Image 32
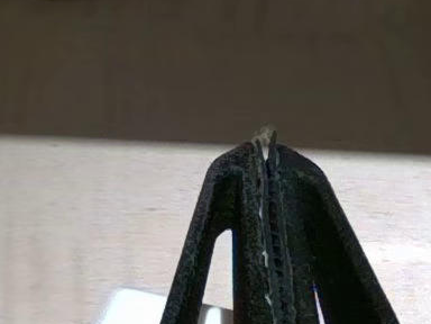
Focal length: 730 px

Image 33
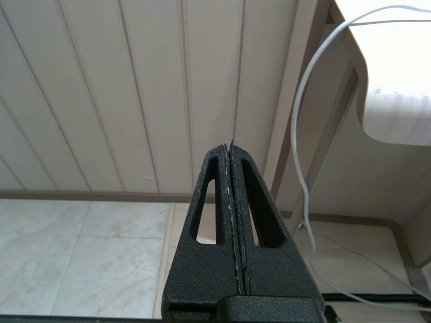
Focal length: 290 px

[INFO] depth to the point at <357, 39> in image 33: 12 inches
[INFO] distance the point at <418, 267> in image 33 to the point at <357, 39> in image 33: 33 inches
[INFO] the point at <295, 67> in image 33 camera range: 20 inches
